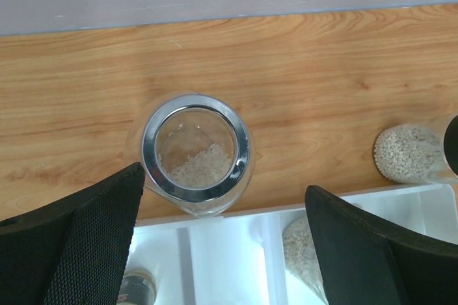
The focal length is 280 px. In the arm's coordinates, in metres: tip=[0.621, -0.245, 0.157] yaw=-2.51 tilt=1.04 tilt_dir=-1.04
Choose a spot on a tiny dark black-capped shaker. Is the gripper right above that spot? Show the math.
Tiny dark black-capped shaker: at (138, 290)
Going straight down, the gripper lands at: (216, 187)
Gap right in the picture ~ -0.052 m
Gap up in the picture ~ -0.080 m
Picture right, in the arm's axes = (cos(yaw), sin(yaw)) = (cos(-2.51), sin(-2.51)) = (-0.807, -0.590)
Picture up, in the arm's axes = (-sin(yaw), cos(yaw)) = (0.590, -0.807)
Move = gap right * picture right + gap up * picture up = -0.052 * (-0.807, -0.590) + (-0.080) * (0.590, -0.807) = (-0.005, 0.095) m
Target = tip + move = (0.621, -0.245) + (-0.005, 0.095) = (0.616, -0.150) m
Distance to move = sqrt((-0.005)**2 + 0.095**2) = 0.095 m
Lined up (within 0.02 m)? 0.095 >= 0.02, so no
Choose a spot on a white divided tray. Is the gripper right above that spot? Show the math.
White divided tray: at (213, 259)
Going straight down, the gripper lands at: (216, 187)
Gap right in the picture ~ 0.011 m
Gap up in the picture ~ -0.066 m
Picture right, in the arm's axes = (cos(yaw), sin(yaw)) = (cos(-2.51), sin(-2.51)) = (-0.807, -0.590)
Picture up, in the arm's axes = (-sin(yaw), cos(yaw)) = (0.590, -0.807)
Move = gap right * picture right + gap up * picture up = 0.011 * (-0.807, -0.590) + (-0.066) * (0.590, -0.807) = (-0.048, 0.047) m
Target = tip + move = (0.621, -0.245) + (-0.048, 0.047) = (0.573, -0.198) m
Distance to move = sqrt((-0.048)**2 + 0.047**2) = 0.067 m
Lined up (within 0.02 m)? 0.067 >= 0.02, so no
